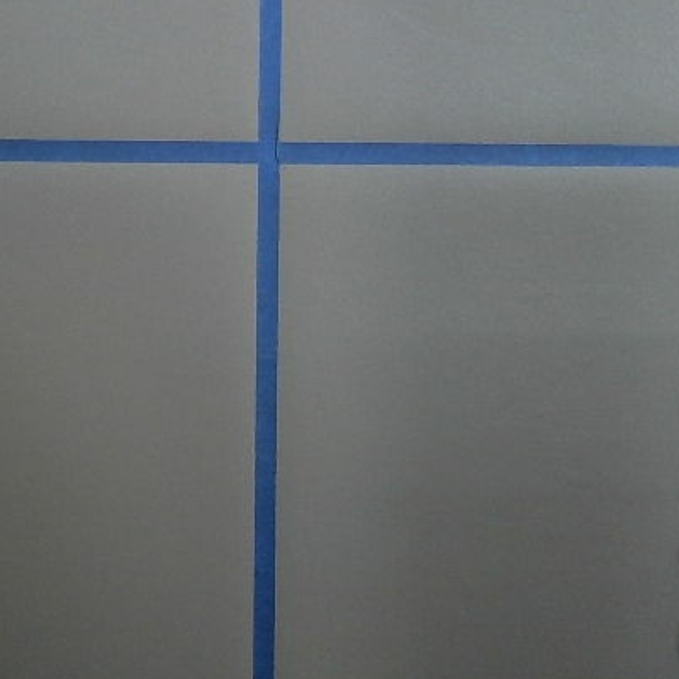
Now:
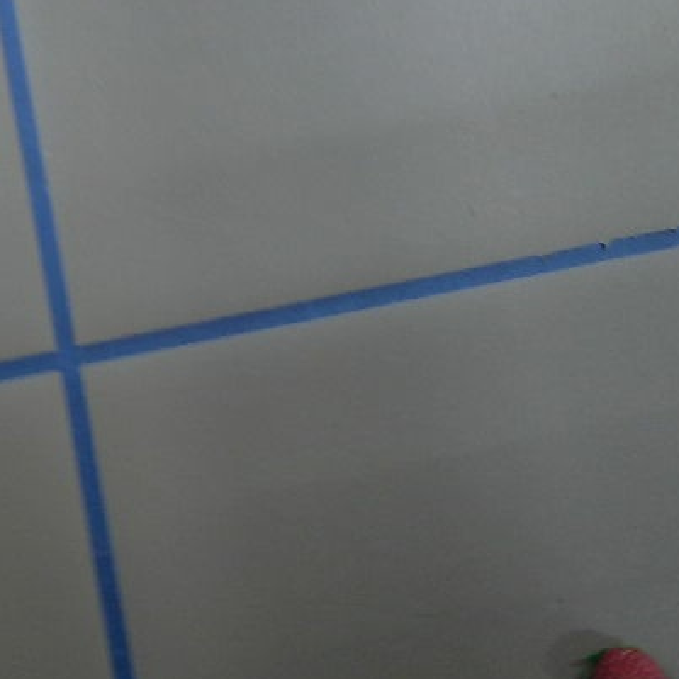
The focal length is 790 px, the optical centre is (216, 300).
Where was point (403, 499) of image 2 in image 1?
[578, 367]
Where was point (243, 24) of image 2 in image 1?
out of view
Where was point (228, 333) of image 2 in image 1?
[439, 161]
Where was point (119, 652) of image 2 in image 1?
[263, 457]
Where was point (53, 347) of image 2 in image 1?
[256, 138]
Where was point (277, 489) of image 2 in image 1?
[454, 330]
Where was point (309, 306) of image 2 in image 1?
[530, 150]
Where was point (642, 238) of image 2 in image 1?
out of view
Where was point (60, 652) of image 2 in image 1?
[204, 445]
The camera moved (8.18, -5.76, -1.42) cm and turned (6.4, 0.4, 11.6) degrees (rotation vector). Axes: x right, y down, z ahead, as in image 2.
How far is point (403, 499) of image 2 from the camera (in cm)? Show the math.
Same point in image 1: (578, 367)
Lens distortion: small
Corrected for the turn = (578, 367) rotated by (-6.4, -0.4, -11.6) degrees = (590, 381)
Disparity in x = 590 - 403 = 187 px
Pixels from centre = 590 - 216 = 374 px
Depth = (focal length * move right - pixels from centre * move ahead) / disparity = (790 * 8.18 - 374 * (-1.42)) / 187 = (6462.2 - (-531.08)) / 187 = 6993.28 / 187 = 37.4 cm
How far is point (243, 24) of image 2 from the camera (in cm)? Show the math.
Same point in image 1: out of view, so can't triangulate
Depth by eye ~ 39.0 cm
